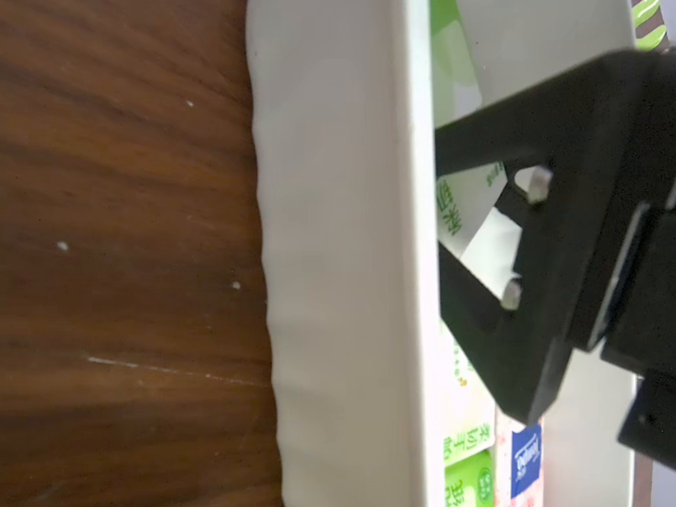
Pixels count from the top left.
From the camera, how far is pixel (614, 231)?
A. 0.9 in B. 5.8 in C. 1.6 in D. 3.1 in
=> D
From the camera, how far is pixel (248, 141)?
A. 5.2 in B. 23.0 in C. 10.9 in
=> A
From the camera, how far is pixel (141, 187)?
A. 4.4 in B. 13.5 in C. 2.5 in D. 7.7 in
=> A
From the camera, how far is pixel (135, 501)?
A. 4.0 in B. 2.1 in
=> A
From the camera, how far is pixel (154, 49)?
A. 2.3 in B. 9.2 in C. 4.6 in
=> C
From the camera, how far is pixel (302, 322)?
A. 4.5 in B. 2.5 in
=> A
